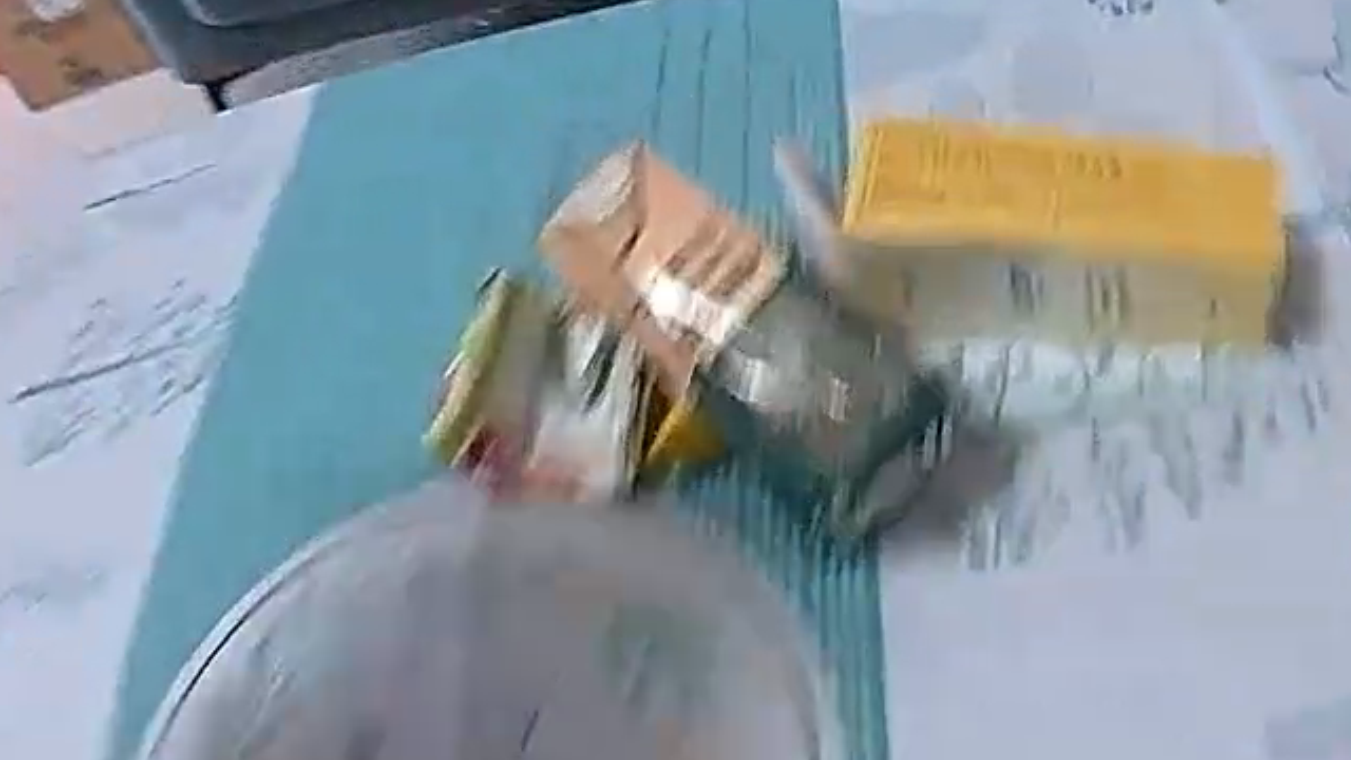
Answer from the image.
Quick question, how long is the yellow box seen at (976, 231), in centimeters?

11.9cm

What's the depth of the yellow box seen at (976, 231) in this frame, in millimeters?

339mm

